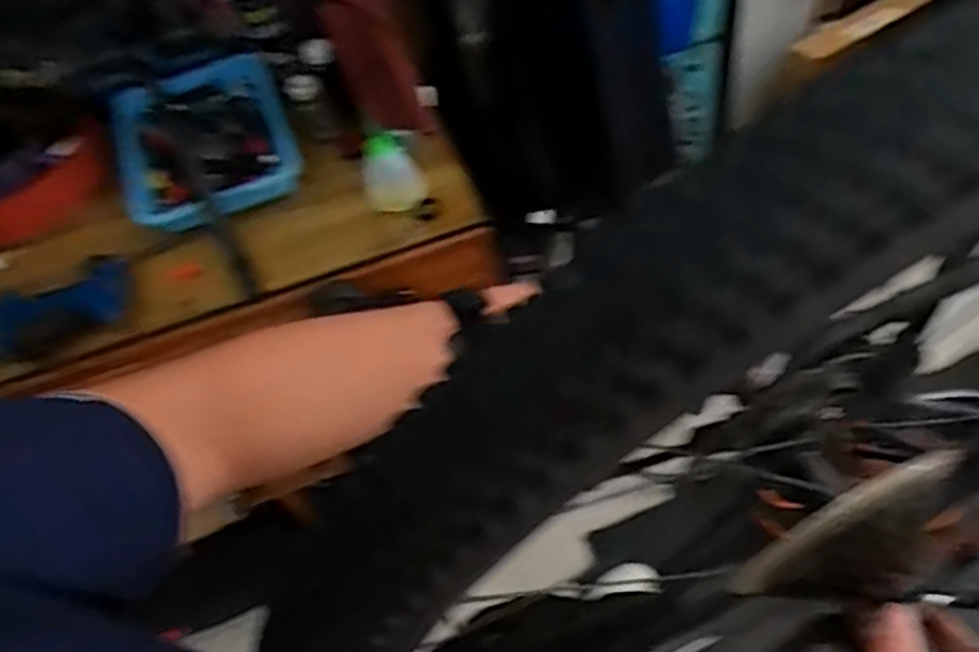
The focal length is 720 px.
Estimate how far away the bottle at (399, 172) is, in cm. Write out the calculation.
Edge pixels: (391, 132), (391, 214)
True span ≈ 11.5 cm
Span in the image = 214 − 132 = 82 px
Distance = focal length × true span ÷ span in the image = 720 × 11.5 ÷ 82 = 101.0 cm
